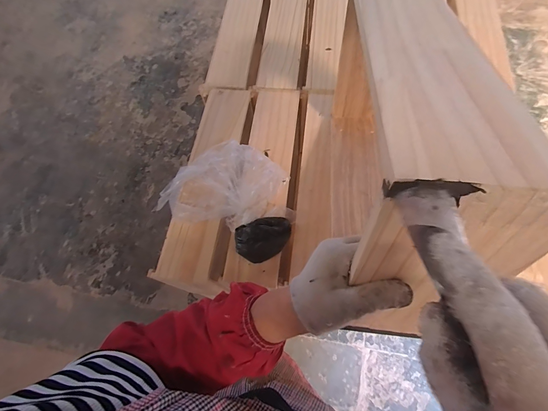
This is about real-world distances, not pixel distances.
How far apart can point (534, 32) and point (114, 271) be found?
310.8cm

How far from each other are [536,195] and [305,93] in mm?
586

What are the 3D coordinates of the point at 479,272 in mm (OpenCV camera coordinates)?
(88, 29, 125)

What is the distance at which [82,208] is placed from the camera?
5.514 ft

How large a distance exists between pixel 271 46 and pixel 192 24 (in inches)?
69.80

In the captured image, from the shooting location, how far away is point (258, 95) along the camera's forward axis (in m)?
0.676

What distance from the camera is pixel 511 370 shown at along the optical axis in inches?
4.32

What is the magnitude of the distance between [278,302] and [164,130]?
176.1cm

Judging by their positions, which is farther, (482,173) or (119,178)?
(119,178)

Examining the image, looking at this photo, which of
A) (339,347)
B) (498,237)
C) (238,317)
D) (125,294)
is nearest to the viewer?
(498,237)

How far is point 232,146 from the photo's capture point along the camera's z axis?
563mm

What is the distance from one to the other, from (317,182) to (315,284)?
13.15 inches

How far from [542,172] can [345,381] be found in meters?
1.377

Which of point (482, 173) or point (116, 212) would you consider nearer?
point (482, 173)

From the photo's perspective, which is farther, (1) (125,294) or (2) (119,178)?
(2) (119,178)

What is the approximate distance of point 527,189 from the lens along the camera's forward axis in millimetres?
151

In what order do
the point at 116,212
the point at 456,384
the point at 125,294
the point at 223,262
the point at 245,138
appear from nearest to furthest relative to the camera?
1. the point at 456,384
2. the point at 223,262
3. the point at 245,138
4. the point at 125,294
5. the point at 116,212

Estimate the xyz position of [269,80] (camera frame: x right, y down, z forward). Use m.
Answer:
(-0.010, -0.291, 0.681)

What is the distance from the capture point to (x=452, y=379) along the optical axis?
143mm

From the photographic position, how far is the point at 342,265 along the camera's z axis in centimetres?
25.6

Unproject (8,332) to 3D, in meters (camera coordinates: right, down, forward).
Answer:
(-1.425, 0.679, 1.568)

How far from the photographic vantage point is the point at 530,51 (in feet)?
6.455

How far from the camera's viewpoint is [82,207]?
170.7cm
